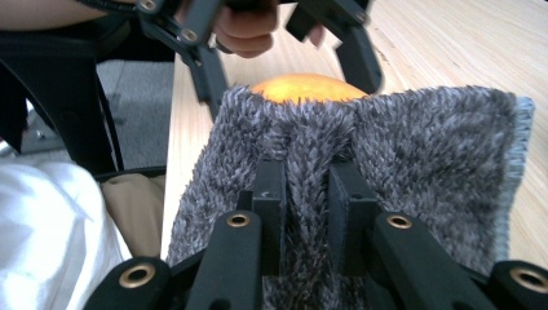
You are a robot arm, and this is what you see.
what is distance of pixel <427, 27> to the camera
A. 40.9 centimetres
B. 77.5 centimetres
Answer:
A
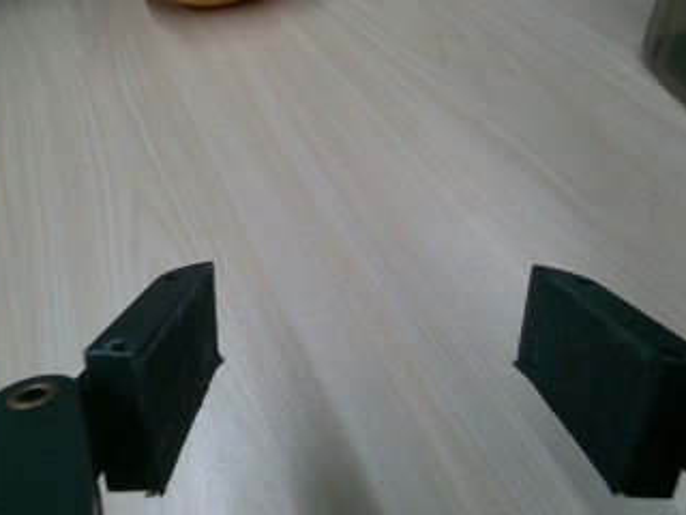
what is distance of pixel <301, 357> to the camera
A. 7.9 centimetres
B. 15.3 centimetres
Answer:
B
